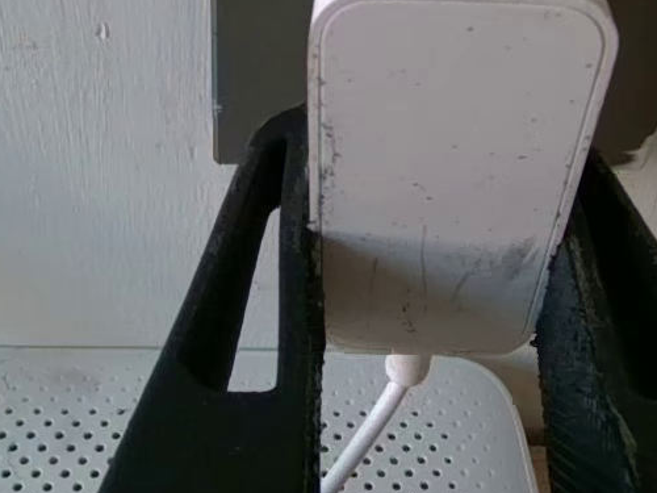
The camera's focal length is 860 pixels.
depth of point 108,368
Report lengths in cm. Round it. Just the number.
23
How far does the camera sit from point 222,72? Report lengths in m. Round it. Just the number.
0.16
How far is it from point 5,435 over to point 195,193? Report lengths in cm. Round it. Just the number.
8
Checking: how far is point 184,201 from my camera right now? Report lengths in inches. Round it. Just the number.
8
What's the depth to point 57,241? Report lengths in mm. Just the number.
202
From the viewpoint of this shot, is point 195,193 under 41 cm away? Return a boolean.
true
